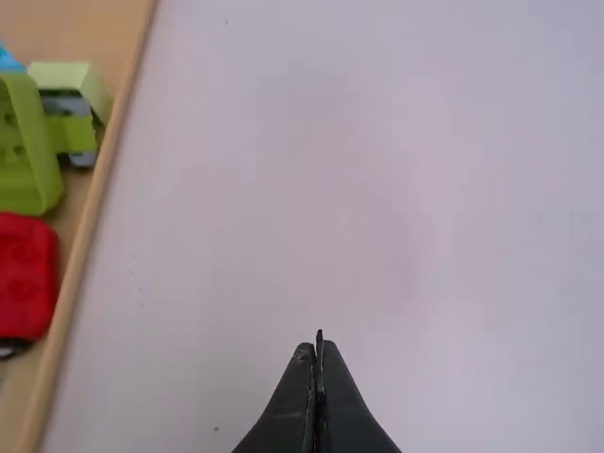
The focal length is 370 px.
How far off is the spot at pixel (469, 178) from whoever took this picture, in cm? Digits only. 20.2
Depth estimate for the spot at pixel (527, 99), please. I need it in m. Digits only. 0.228
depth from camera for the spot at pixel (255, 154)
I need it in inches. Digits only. 8.2
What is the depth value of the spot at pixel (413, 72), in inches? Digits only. 9.4
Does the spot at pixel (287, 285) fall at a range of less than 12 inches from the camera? Yes
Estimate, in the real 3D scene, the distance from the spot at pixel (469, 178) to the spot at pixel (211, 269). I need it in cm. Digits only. 14.5
